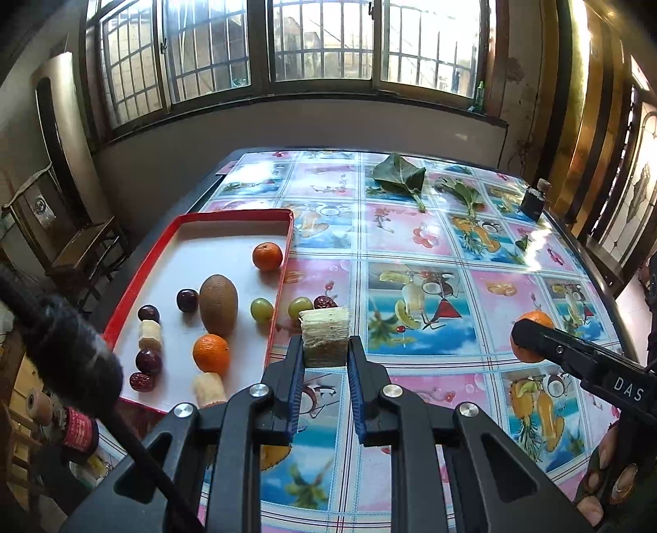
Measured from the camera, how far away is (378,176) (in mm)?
472

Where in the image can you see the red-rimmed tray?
(283,263)

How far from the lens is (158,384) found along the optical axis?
0.19 metres

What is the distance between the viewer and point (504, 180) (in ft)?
1.59

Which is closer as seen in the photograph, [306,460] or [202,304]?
[306,460]

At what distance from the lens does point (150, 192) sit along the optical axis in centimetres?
132.4

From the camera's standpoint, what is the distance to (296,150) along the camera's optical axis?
1.955ft

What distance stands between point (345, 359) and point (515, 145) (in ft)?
5.24

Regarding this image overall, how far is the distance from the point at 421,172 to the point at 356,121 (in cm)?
84.7

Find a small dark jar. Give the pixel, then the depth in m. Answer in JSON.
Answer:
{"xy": [534, 203], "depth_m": 0.384}

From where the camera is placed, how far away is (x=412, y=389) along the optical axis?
0.20 metres

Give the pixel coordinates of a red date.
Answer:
(325, 302)

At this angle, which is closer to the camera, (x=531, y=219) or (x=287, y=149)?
(x=531, y=219)

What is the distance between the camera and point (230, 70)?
1.02m

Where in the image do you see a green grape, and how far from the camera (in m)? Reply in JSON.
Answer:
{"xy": [262, 310], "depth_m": 0.237}

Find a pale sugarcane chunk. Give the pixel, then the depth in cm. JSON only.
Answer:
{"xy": [325, 333], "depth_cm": 11.3}

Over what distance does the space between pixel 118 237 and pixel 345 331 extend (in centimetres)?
150.1

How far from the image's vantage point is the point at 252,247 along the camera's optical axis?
328 millimetres

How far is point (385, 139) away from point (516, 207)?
0.88 m

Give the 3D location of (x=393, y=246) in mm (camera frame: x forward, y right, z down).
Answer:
(328, 89, -41)

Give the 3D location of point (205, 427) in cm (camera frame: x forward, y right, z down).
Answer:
(6.5, -3.9, 4.9)

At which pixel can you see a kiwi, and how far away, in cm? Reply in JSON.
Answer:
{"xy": [219, 304], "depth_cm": 21.5}

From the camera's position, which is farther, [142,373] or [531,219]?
[531,219]
